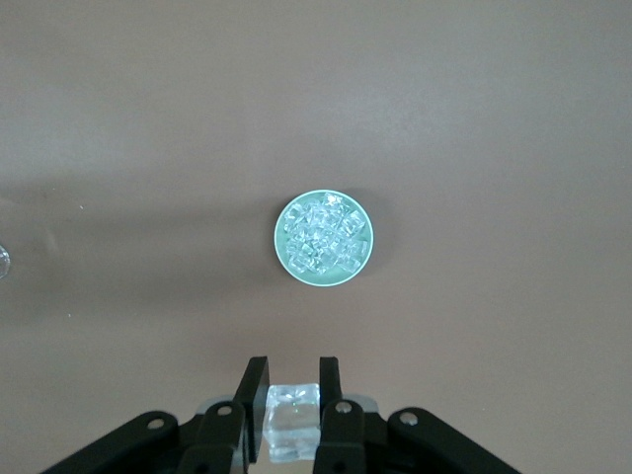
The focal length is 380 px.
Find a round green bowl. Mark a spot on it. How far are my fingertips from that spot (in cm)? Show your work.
Where the fingertips would meet: at (292, 377), depth ≈ 16.4 cm
Round green bowl: at (337, 276), depth ≈ 53.9 cm
Forward = object depth − fingertip depth = 53.9 − 16.4 = 37.5 cm
Right of the fingertips ≈ 3.8 cm
Down from the fingertips ≈ -0.7 cm
Distance = √(forward² + right² + down²) = √(37.5² + 3.8² + (-0.7)²) = 37.7 cm
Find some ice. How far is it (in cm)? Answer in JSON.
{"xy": [292, 405], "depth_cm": 14.8}
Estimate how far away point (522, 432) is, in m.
0.637
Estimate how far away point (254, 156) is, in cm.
55.0
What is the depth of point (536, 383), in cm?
61.6
